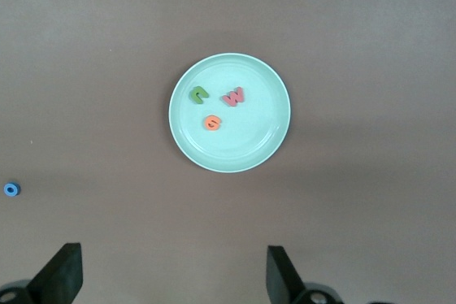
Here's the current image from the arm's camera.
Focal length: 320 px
The green plate at (256, 141) is located 40.2 cm from the end effector's fingertips.
